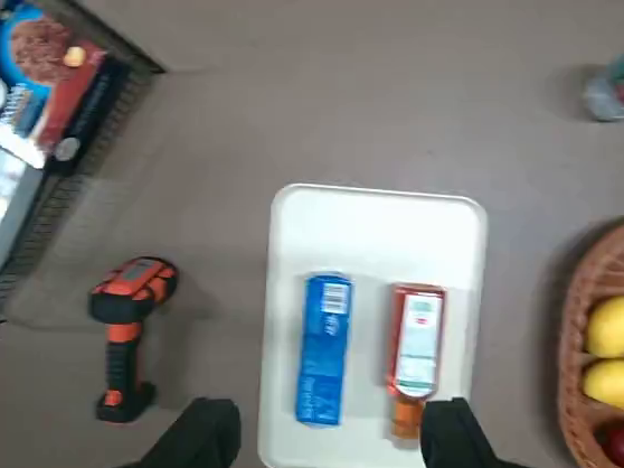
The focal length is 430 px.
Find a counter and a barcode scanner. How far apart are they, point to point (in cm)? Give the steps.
Counter: pixel (445, 66), depth ≈ 51.6 cm
Barcode scanner: pixel (126, 337), depth ≈ 46.9 cm
Offset in the image plane ≈ 47.8 cm
Depth offset = 51.6 - 46.9 = 4.7 cm
Distance = √(offset in the image plane² + depth offset²) = √(47.8² + 4.7²) = 48.0 cm
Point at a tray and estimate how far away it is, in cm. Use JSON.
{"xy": [275, 335], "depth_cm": 55.7}
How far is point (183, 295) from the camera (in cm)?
55.8
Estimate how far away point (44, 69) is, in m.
0.44
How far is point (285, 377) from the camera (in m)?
0.56
